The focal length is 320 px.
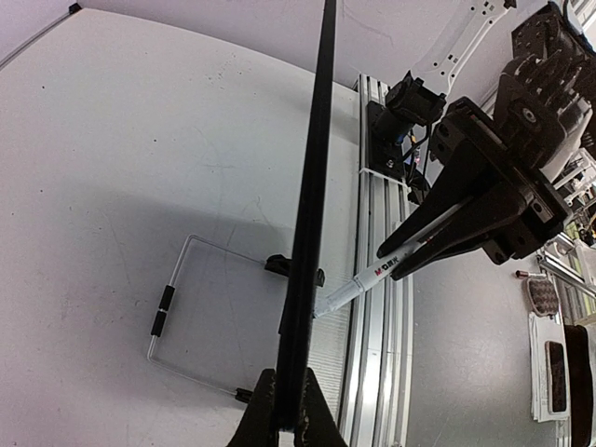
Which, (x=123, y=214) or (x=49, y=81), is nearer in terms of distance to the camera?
(x=123, y=214)

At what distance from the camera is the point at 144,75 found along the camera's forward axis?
476 millimetres

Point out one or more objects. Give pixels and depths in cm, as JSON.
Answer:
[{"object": "white marker", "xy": [365, 282], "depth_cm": 15.6}, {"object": "aluminium rail", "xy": [372, 353], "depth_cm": 35.4}]

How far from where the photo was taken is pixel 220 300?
1.105 feet

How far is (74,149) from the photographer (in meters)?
0.362

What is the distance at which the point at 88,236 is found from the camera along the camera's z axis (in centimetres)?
31.7

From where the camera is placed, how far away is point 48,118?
370mm

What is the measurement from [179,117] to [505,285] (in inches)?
25.65

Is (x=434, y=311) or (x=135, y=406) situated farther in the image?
(x=434, y=311)

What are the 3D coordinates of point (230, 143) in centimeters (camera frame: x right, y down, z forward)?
(-8.9, -10.9, 45.8)

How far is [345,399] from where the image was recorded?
319 millimetres

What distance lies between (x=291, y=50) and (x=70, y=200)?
0.543 metres

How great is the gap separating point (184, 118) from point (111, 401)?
0.395 meters

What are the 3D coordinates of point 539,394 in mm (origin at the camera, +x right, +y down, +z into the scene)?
(460, 326, 394)

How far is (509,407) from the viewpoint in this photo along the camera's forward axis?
0.371 metres

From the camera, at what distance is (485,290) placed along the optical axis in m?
0.480

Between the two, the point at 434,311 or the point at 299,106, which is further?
the point at 299,106

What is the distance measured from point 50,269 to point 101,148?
0.596ft
